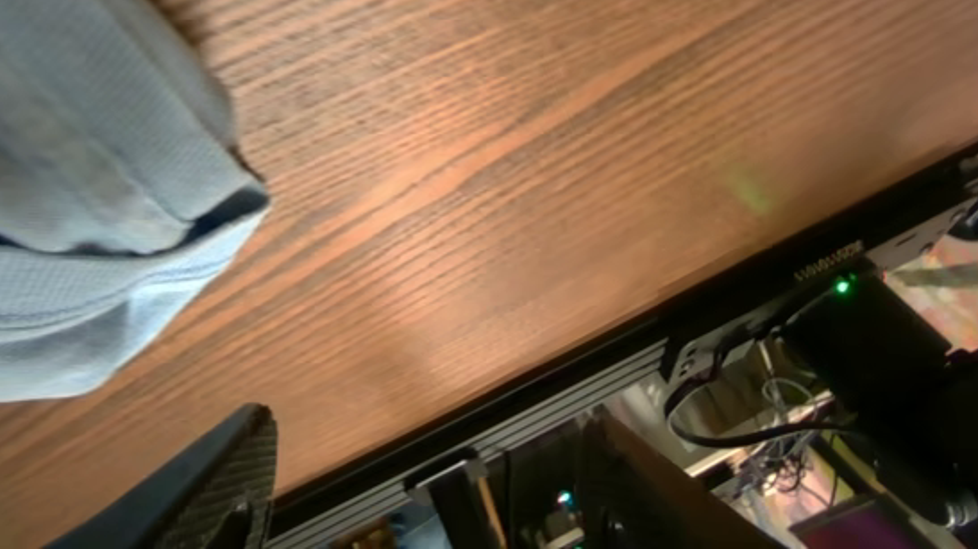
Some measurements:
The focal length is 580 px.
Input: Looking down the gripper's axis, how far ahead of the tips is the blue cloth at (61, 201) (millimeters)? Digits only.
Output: 16
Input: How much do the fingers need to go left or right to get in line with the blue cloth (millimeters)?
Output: left by 59
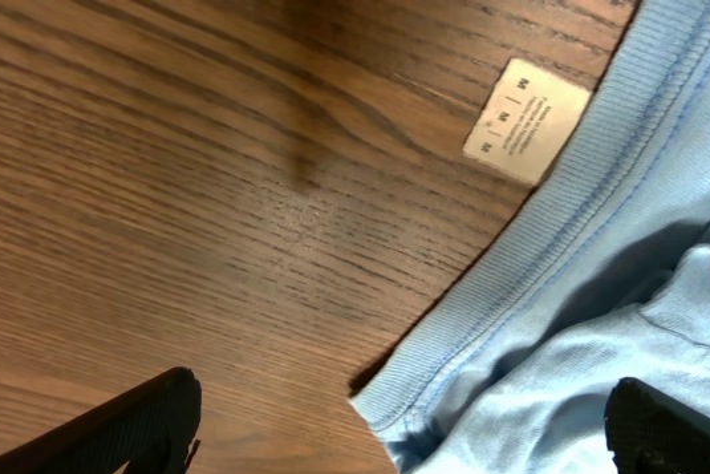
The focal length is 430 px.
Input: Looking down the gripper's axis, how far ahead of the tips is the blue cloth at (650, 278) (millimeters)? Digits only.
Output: 44
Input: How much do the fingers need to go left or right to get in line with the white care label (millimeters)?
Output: right by 33
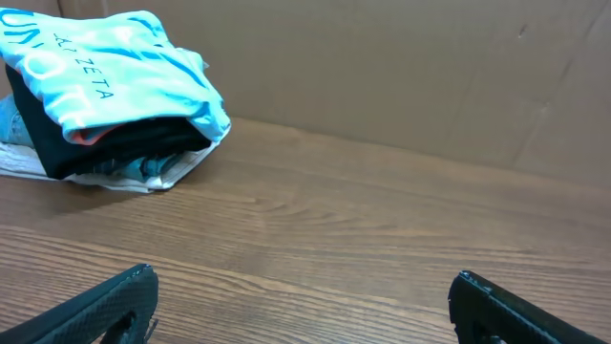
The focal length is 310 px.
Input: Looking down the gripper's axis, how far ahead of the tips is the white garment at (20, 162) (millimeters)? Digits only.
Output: 266
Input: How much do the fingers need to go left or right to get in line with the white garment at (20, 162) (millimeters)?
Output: left by 345
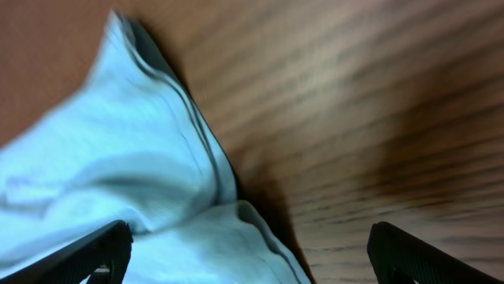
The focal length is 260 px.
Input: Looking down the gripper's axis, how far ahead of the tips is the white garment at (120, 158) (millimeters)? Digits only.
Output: 77
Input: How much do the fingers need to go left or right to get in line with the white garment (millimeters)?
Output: left by 87
